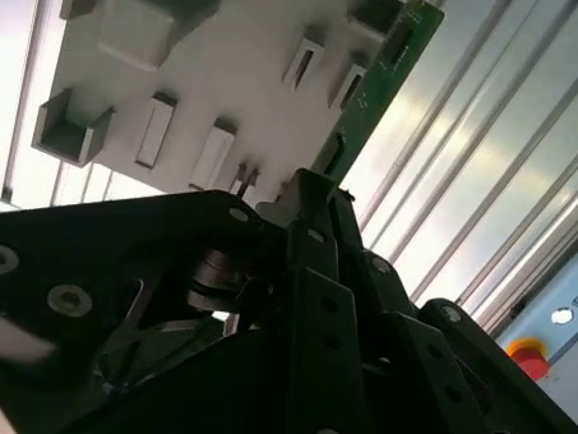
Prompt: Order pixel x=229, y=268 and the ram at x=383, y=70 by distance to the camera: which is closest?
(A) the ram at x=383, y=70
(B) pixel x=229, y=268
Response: (B) pixel x=229, y=268

